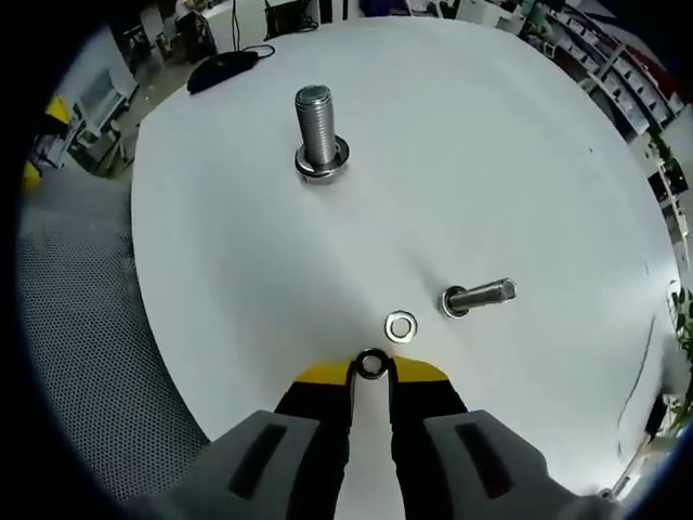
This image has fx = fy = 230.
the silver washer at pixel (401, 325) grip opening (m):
0.019
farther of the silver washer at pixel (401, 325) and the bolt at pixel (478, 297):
silver washer
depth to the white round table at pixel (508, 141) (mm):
173
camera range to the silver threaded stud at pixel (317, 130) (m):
0.109
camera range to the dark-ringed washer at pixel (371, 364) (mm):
120
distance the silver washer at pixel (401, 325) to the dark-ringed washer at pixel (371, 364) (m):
0.028
